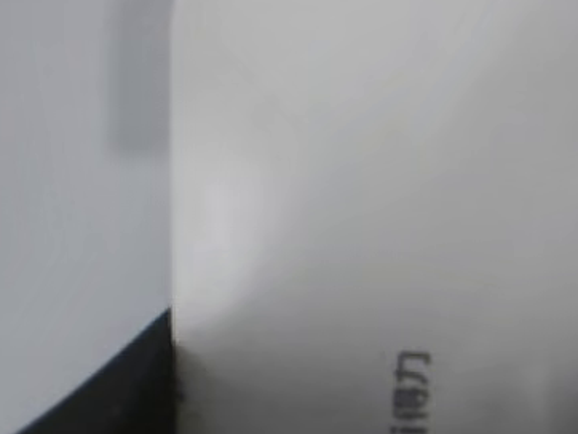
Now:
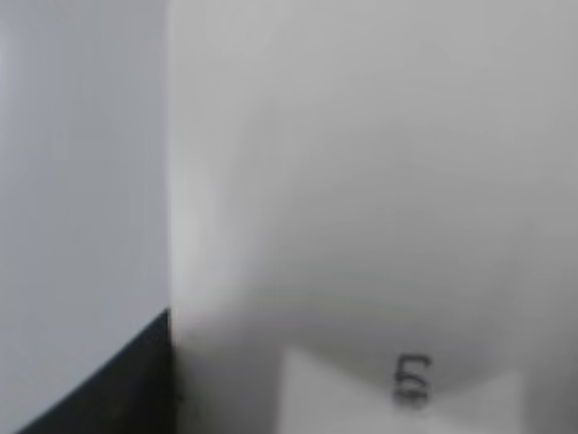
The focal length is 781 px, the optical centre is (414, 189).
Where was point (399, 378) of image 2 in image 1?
moved
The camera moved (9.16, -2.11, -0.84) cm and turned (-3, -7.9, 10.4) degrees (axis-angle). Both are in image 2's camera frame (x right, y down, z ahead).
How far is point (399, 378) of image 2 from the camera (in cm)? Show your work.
In image 1: it moved, so can't triangulate
Depth ≈ 9.8 cm
